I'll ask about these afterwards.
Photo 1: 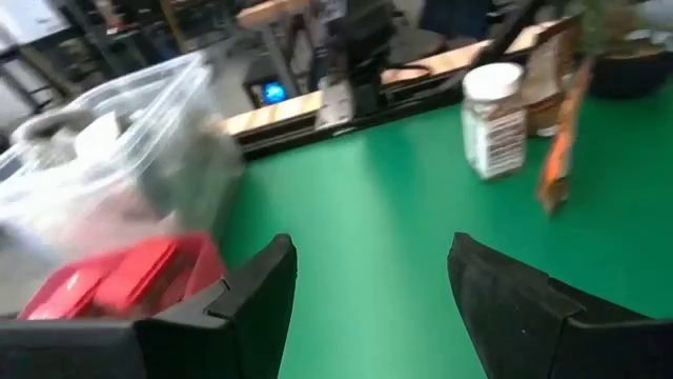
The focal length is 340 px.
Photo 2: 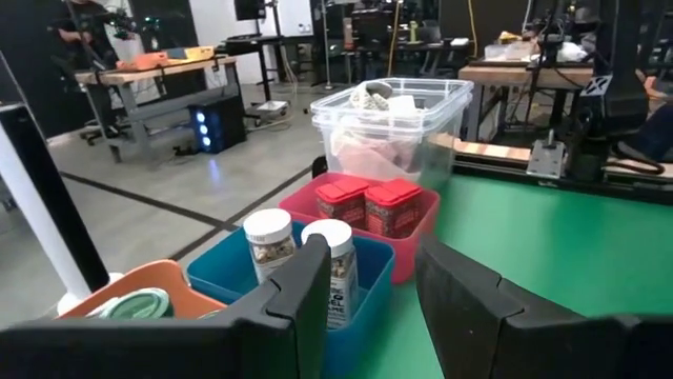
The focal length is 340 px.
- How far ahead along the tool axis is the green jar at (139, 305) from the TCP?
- 3.9in along the approach axis.
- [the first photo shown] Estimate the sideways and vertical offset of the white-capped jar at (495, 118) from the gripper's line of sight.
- The offset is 5.2in right and 0.5in up.
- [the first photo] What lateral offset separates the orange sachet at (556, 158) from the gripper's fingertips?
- Just about 6.6in right.
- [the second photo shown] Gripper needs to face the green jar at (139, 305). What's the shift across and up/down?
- Approximately 5.9in left and 3.9in down.
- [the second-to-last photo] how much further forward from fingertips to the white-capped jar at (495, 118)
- Looks like 8.7in.
